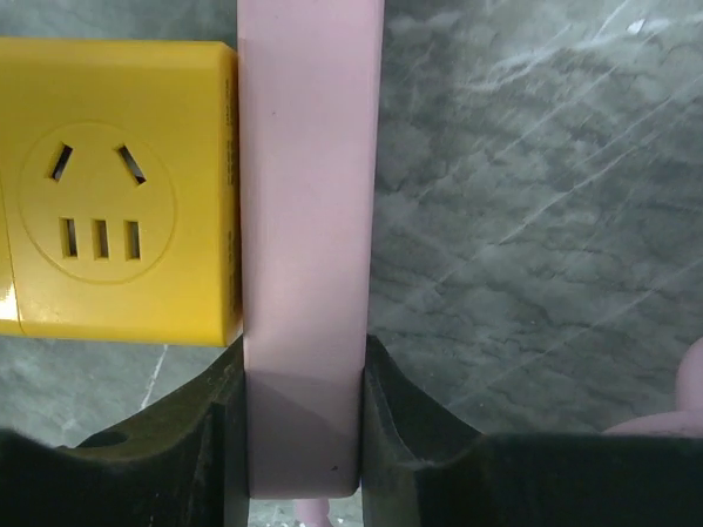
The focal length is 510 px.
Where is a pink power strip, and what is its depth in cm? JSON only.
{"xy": [308, 40], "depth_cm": 9.4}
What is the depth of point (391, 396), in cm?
9.7
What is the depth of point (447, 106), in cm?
14.0
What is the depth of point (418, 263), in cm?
15.5
